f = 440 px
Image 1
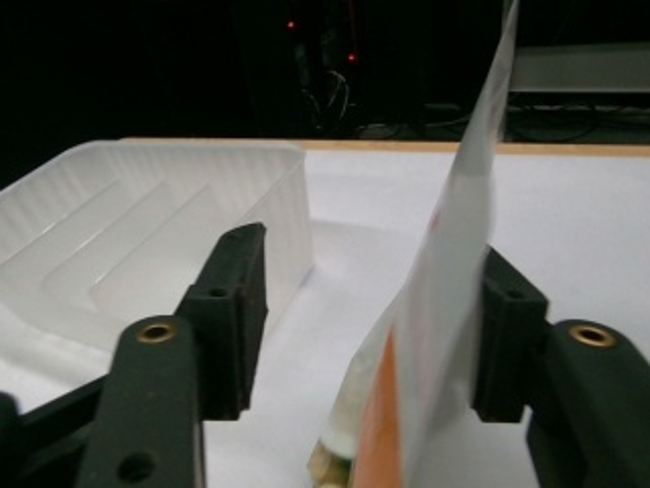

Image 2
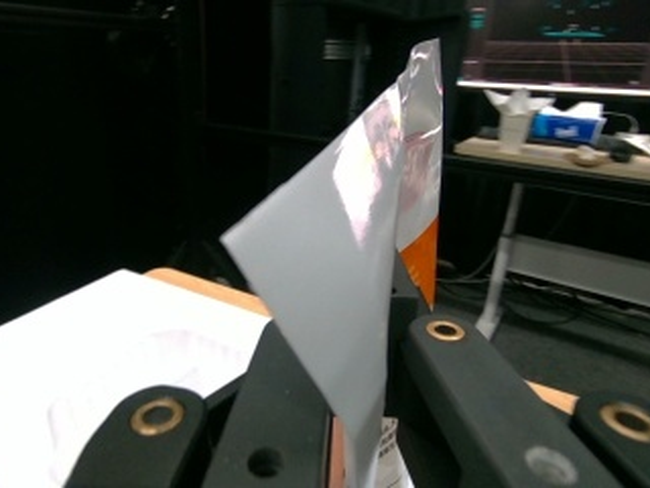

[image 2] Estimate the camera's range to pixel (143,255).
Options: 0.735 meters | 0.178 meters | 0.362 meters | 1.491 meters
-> 1.491 meters
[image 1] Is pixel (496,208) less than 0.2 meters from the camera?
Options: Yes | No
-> No
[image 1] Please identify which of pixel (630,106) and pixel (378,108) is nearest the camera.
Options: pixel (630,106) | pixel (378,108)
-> pixel (630,106)
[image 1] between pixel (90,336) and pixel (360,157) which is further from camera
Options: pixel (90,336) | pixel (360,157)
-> pixel (360,157)
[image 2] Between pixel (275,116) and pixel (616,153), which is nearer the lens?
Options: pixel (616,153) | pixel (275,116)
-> pixel (616,153)
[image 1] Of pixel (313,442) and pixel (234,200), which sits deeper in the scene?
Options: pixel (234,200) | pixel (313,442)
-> pixel (234,200)
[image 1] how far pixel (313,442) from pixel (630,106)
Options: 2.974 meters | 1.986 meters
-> 1.986 meters
